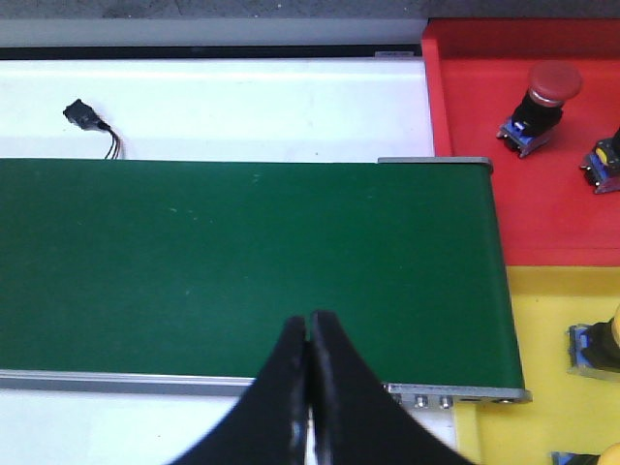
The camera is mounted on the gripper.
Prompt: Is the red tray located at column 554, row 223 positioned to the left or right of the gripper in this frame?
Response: Right

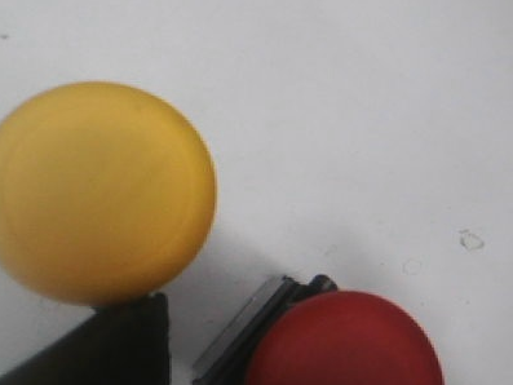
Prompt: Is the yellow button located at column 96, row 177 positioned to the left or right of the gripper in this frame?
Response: Left

